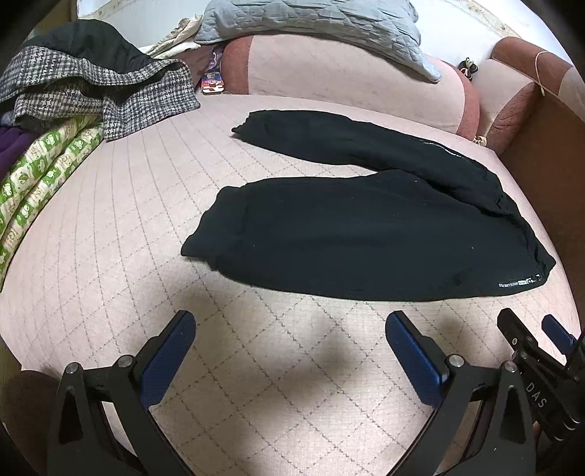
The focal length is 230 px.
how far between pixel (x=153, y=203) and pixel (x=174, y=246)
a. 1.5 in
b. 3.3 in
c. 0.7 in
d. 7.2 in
b. 3.3 in
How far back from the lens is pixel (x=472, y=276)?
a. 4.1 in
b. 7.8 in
b. 7.8 in
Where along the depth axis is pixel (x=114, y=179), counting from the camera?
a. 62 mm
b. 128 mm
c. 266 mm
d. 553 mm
c. 266 mm
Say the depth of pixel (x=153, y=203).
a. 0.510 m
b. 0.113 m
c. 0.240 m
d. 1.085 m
c. 0.240 m
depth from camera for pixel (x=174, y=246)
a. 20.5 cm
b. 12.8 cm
a. 20.5 cm
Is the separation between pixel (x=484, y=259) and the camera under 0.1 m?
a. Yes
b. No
b. No
